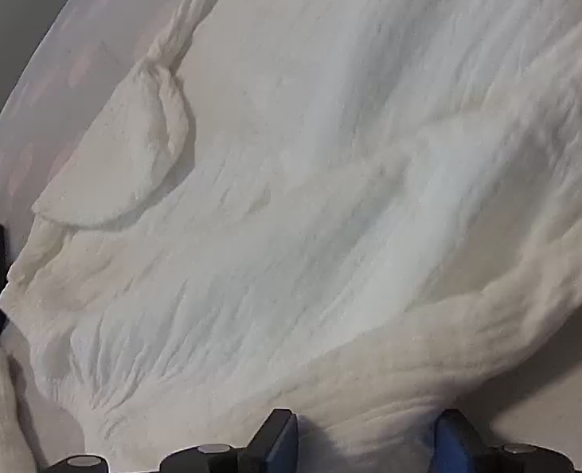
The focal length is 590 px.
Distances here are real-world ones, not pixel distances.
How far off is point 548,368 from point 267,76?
228 mm

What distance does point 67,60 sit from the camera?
73.7cm

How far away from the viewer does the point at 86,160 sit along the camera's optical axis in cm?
40.3

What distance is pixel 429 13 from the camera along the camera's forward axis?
7.61 inches

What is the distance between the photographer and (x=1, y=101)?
5.743 ft

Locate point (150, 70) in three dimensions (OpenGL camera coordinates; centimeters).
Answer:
(-10.2, 11.9, -40.7)

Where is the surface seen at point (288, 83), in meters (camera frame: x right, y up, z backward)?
(-0.002, 0.080, -0.305)

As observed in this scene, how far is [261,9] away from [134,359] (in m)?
0.235

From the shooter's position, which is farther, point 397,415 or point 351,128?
point 351,128

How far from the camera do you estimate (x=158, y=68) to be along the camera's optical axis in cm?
40.8

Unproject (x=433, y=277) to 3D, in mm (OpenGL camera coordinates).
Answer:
(37, -10, -151)

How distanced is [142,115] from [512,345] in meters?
0.294

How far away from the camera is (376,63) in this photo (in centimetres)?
20.7

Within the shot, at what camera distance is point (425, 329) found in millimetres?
142

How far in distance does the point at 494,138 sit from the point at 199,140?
230 millimetres

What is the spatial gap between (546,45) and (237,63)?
0.229 meters

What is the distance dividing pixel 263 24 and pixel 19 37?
1650mm

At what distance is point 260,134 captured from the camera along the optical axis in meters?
0.301

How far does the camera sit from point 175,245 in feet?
1.037
